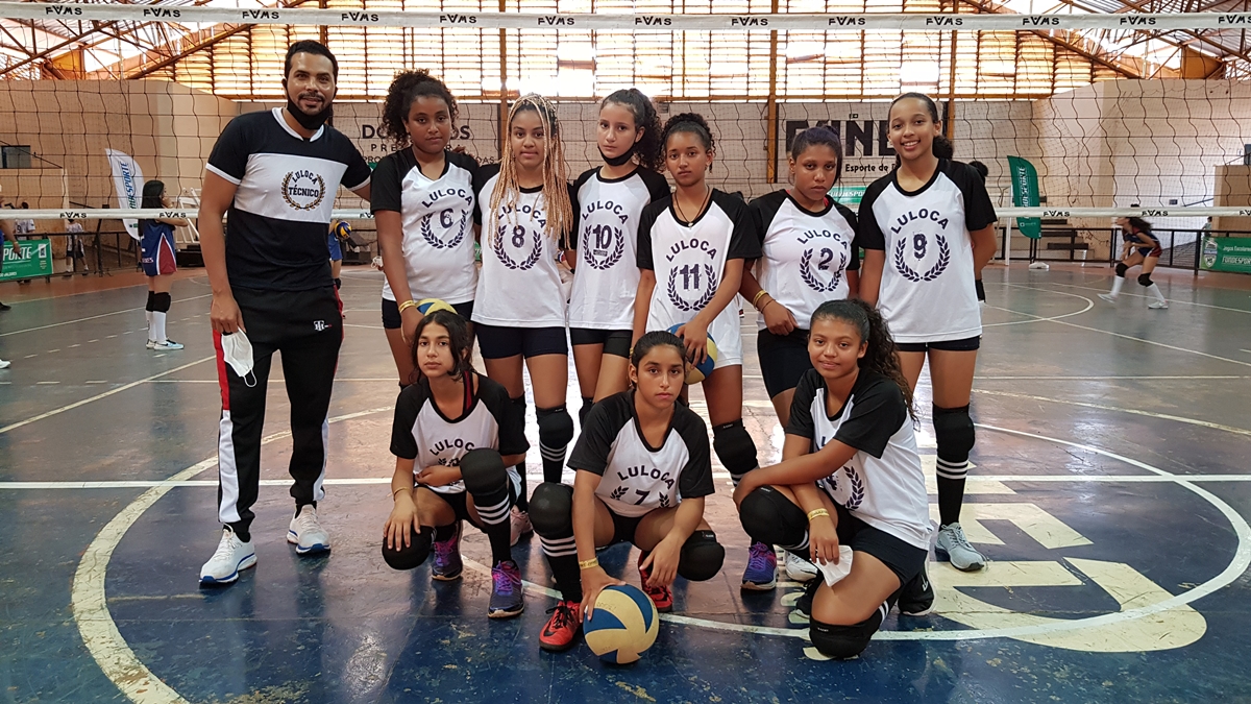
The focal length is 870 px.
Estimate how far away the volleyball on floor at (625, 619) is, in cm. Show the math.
Opposite edges: (621, 584), (621, 664)
True size ≈ 21.3 cm
Size in the image = 664 − 584 = 80 px
Depth = focal length × true size ÷ size in the image = 870 × 21.3 ÷ 80 = 231.6 cm
